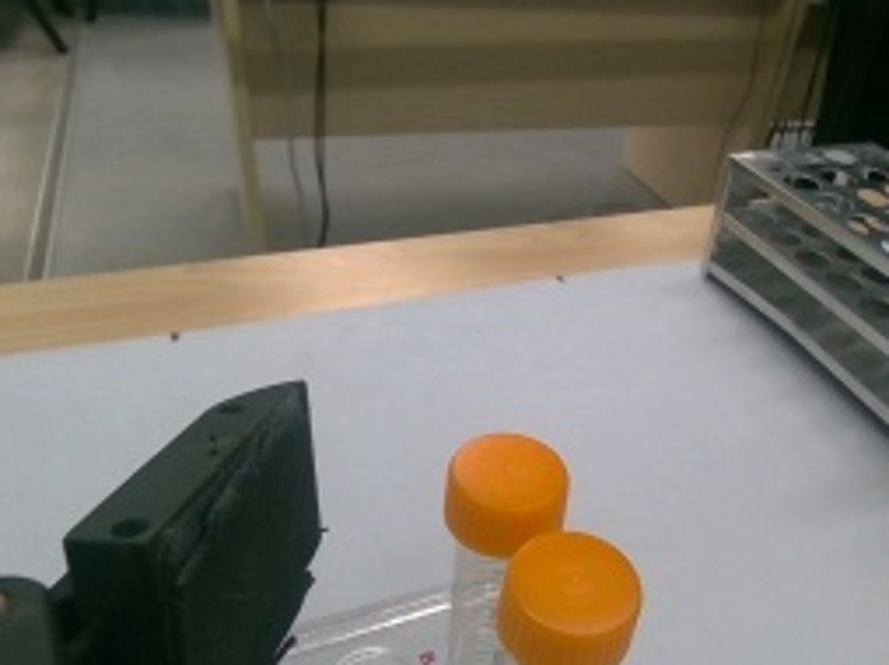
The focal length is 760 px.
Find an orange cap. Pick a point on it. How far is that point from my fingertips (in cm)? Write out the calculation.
Where the fingertips would meet: pixel (599, 426), depth ≈ 11.2 cm
Orange cap: pixel (572, 589), depth ≈ 11.1 cm
Forward = object depth − fingertip depth = 11.1 − 11.2 = -0.1 cm
Right of the fingertips ≈ -0.4 cm
Down from the fingertips ≈ 2.4 cm
Straight-line distance = √(forward² + right² + down²) = √((-0.1)² + (-0.4)² + 2.4²) = 2.4 cm
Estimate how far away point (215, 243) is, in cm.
182.1
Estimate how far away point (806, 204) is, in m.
0.357
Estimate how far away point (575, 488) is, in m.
0.300
